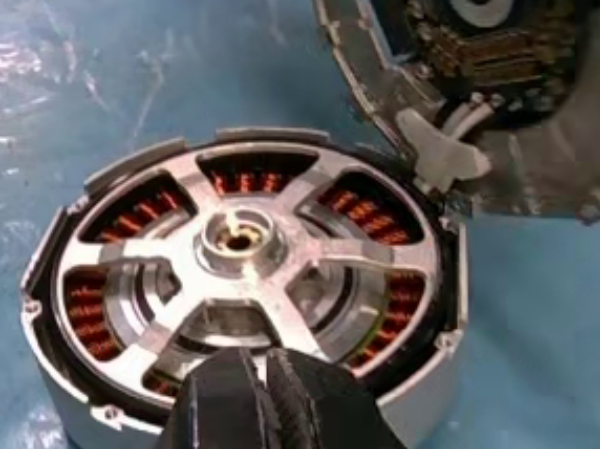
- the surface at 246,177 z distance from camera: 18.9 centimeters.
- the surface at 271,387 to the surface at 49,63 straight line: 24.4 centimeters.
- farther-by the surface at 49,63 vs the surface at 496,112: 13.4 centimeters.
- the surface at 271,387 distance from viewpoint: 8.8 centimeters.
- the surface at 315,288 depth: 15.2 centimeters.
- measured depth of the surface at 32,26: 32.4 centimeters.
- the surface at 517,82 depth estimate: 16.3 centimeters.
